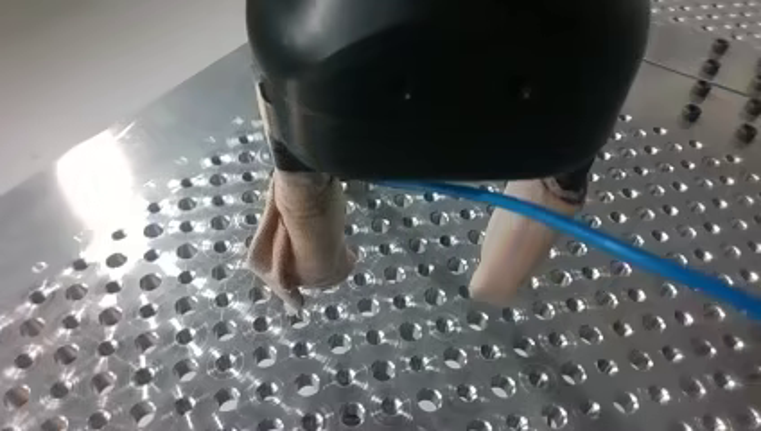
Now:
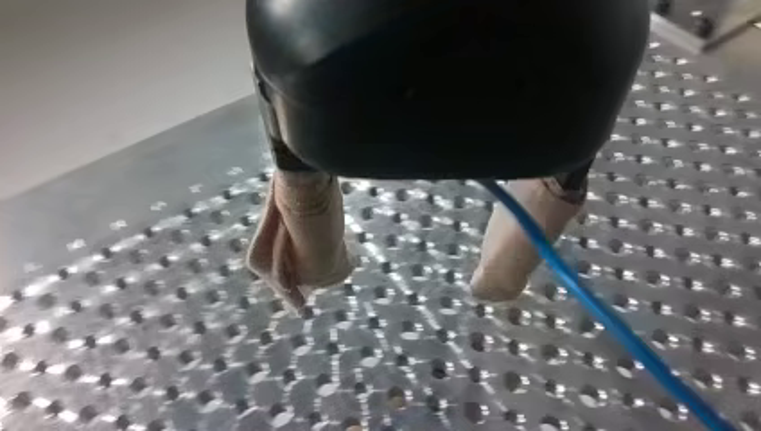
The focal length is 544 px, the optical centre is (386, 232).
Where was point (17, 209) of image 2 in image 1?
out of view
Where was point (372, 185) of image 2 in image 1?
[215, 241]
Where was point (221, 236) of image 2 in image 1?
[42, 350]
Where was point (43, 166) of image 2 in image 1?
out of view
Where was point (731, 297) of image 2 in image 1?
[583, 254]
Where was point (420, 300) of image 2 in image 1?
[309, 348]
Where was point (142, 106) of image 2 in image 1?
out of view
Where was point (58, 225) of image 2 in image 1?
out of view
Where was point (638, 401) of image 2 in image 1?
[544, 375]
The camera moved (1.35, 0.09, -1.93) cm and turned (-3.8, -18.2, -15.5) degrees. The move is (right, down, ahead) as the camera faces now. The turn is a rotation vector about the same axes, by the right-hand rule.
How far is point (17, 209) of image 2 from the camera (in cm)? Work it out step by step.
Match in image 1: out of view, so can't triangulate
Estimated depth ≈ 26.8 cm
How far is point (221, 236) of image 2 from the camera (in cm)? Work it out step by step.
Match in image 1: (42, 350)
Lens distortion: small
With the camera's turn undone = (42, 350) rotated by (3.8, 18.2, 15.5) degrees = (238, 239)
Disparity in x = 238 - 221 = 17 px
Pixels from centre = 238 - 386 = -148 px
Depth = (focal length · move right - pixels from centre · move ahead) / disparity = (544 · 1.35 - (-148) · (-1.93)) / 17 = (734.4 - 285.64) / 17 = 448.76 / 17 = 26.4 cm
